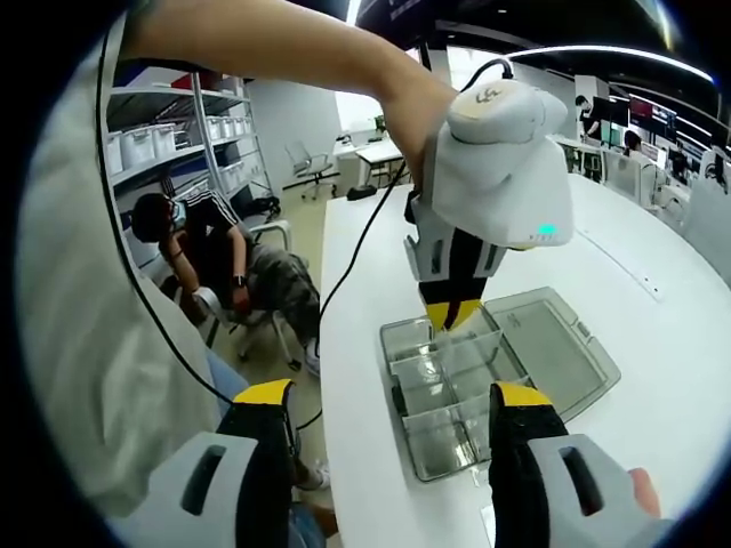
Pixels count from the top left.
**Question:** Camera-to-seated person at (x=217, y=268) range in meters?
**Answer:** 0.882m

**Question:** Camera-to-surface at (x=380, y=131) range in meters?
**Answer:** 2.403m

**Question:** Camera-to-surface at (x=259, y=231) range in meters?
**Answer:** 1.189m

**Question:** Camera-to-surface at (x=292, y=322) range in meters?
**Answer:** 0.899m

**Question:** Camera-to-surface at (x=539, y=364) range in meters?
**Answer:** 0.210m

**Question:** Camera-to-surface at (x=448, y=262) range in meters?
**Answer:** 0.172m

**Question:** Estimate depth: the surface at (x=363, y=133). (in meters)
**Answer:** 2.280m

**Question:** need distance the seated person at (x=217, y=268) to the surface at (x=448, y=262)
(in meters)
**Answer:** 1.058m

